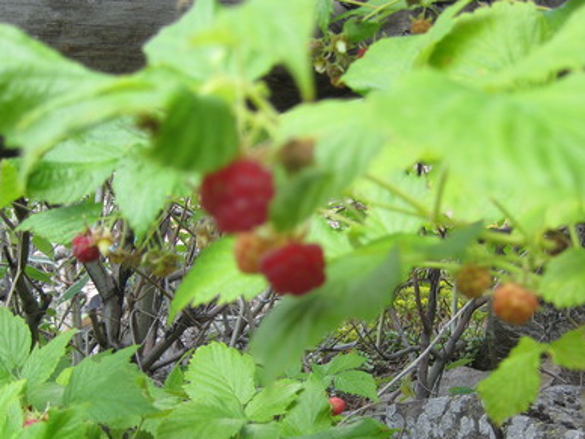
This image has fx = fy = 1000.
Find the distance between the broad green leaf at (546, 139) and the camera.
The broad green leaf at (546, 139) sits about 19.5 cm away.

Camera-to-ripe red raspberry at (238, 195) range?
The ripe red raspberry at (238, 195) sits about 20.7 cm away.

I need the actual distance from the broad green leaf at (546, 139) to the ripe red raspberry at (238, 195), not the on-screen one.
My estimate is 6.3 cm.

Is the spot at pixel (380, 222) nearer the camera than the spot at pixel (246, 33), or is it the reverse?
I'd say the spot at pixel (246, 33).

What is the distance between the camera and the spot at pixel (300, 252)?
22.7 cm, roughly.

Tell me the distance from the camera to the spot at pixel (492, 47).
27.7 cm from the camera.

